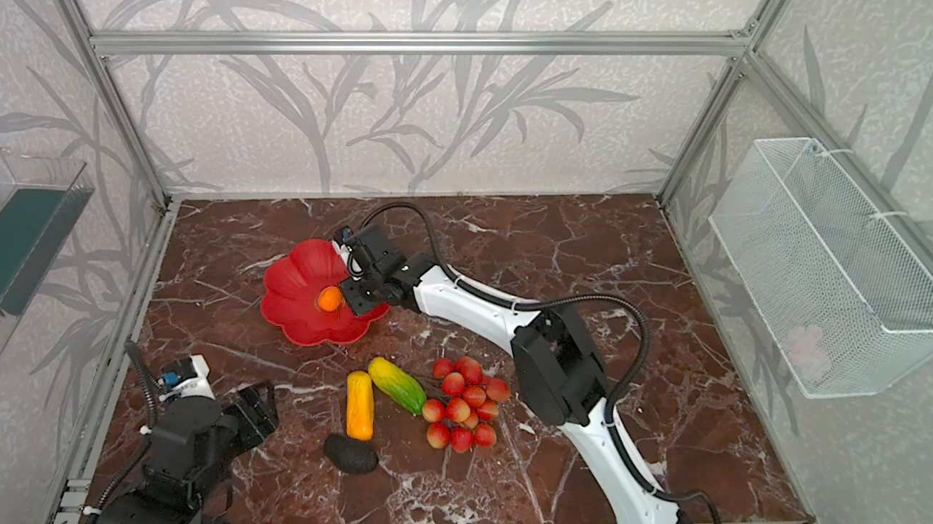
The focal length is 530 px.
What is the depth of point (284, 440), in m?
0.883
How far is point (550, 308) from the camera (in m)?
0.620
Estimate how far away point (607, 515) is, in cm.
81.0
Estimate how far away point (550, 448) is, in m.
0.875
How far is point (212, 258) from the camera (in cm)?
112.8
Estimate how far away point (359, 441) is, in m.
0.859
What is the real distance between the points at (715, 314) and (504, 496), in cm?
61.4
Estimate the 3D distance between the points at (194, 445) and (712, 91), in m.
1.114
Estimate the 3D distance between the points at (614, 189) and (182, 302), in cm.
101.0
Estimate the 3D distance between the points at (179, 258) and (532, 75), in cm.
81.8
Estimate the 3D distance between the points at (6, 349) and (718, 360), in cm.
111.7
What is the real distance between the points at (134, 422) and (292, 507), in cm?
31.3
